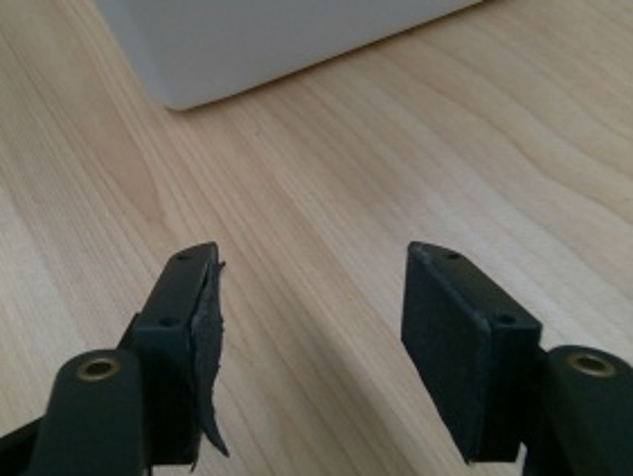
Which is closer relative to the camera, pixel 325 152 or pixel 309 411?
pixel 309 411

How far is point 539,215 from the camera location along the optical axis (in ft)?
0.50

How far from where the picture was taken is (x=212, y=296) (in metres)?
0.09

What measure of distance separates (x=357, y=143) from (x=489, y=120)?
4.4 centimetres

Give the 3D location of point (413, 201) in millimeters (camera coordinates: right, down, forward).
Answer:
(29, -11, 154)

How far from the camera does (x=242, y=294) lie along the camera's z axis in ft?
0.47

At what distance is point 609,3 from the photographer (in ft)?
0.60

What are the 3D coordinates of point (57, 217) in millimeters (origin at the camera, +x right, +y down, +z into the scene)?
(-86, -7, 155)

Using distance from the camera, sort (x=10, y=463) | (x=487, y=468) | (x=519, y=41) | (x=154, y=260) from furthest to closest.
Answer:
(x=519, y=41)
(x=154, y=260)
(x=487, y=468)
(x=10, y=463)

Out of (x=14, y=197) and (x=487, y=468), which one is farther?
(x=14, y=197)

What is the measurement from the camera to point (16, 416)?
0.427 ft

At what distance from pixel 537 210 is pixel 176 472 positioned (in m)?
0.13

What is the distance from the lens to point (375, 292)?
143 millimetres

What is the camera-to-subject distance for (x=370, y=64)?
6.91 inches

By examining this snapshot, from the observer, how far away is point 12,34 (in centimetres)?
18.9

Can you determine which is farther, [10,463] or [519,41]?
[519,41]

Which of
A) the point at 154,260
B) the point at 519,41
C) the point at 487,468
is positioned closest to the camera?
the point at 487,468

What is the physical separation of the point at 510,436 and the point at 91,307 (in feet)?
0.39

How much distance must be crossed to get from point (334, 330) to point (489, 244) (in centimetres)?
5.2

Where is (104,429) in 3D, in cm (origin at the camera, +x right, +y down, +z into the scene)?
(-2.4, 2.2, 5.4)

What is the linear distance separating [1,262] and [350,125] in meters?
0.12

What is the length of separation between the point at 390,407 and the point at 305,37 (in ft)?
0.37

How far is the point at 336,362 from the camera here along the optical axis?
135 mm
